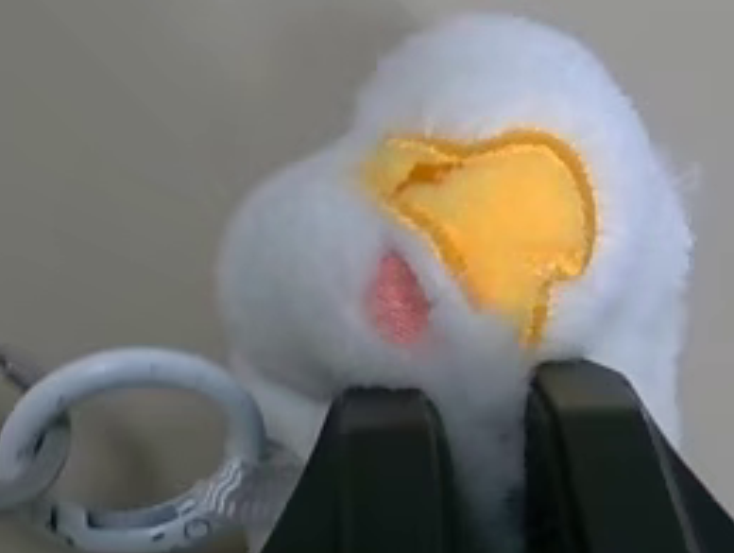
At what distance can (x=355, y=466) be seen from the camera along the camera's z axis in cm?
7.4

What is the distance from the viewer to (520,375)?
0.089m

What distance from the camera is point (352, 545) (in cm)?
6.9

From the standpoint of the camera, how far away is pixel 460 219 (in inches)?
3.58

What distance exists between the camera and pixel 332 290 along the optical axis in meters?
0.091

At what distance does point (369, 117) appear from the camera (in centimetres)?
10.6

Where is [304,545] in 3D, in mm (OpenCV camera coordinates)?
(-4, 17, 72)

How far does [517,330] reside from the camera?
0.292 ft

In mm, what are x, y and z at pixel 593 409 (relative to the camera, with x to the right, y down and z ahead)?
(16, 9, 78)

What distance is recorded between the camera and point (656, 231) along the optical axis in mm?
102

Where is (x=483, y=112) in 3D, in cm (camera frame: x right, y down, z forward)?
(1.0, -1.5, 10.0)

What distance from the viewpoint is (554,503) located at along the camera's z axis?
73 millimetres

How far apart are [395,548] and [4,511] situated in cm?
4.7
